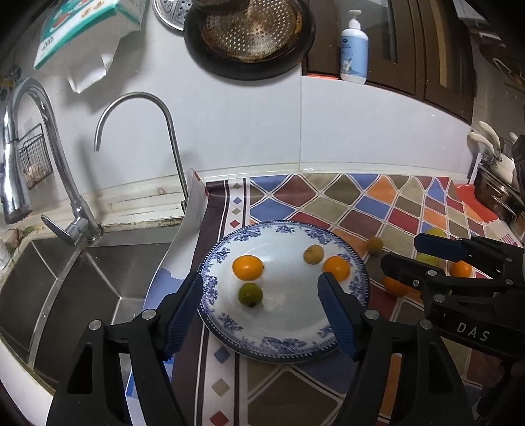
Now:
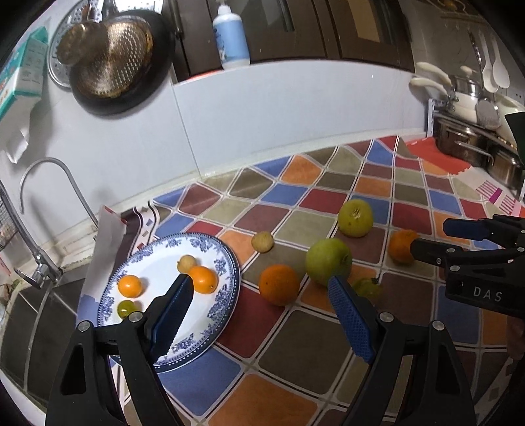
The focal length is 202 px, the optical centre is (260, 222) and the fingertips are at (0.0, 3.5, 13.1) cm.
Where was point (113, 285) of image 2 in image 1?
[211, 263]
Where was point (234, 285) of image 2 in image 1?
[364, 278]
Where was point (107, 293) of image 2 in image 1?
[205, 271]
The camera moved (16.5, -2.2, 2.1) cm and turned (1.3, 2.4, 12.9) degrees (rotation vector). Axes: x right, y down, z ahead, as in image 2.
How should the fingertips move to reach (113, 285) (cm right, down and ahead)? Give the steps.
Same point in image 1: (211, 263)
Lens distortion: too large to triangulate
Estimated depth: about 23.9 cm
Right of the camera: about -22.7 cm
Down from the camera: about 9.8 cm
Offset = (right, down, depth) - fingertips = (-22.7, 9.8, 23.9) - (0.0, 3.5, 13.1) = (-22.7, 6.3, 10.8) cm
Would closing now pinch that exact spot? no
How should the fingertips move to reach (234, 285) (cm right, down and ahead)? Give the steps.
Same point in image 1: (364, 278)
Lens distortion: too large to triangulate
Estimated depth: about 20.9 cm
Right of the camera: about -2.8 cm
Down from the camera: about 6.8 cm
Offset = (right, down, depth) - fingertips = (-2.8, 6.8, 20.9) - (0.0, 3.5, 13.1) = (-2.8, 3.3, 7.8) cm
Would closing now pinch that exact spot? no
